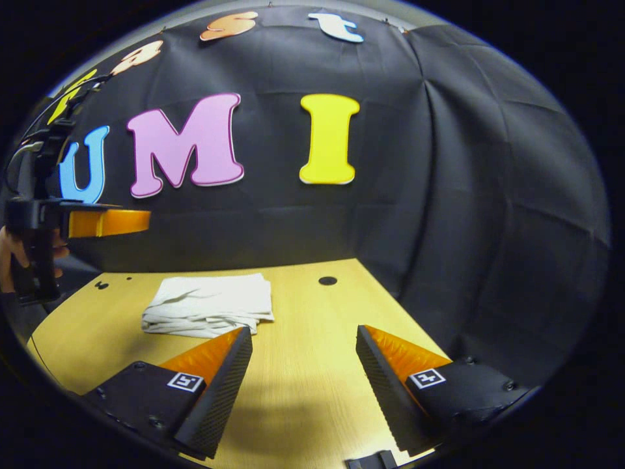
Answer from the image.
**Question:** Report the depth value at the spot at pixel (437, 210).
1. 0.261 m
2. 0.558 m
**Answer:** 2

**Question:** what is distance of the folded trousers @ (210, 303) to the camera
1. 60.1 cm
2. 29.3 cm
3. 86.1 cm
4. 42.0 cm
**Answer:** 4

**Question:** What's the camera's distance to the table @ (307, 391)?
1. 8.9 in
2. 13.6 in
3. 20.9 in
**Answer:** 1

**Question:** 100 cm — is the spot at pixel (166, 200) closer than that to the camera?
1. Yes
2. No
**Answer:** 1

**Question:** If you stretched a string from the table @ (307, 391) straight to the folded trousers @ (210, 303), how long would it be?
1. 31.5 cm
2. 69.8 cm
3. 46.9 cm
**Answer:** 1

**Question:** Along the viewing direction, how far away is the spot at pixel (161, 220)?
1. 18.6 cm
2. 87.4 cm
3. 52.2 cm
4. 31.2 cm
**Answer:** 3

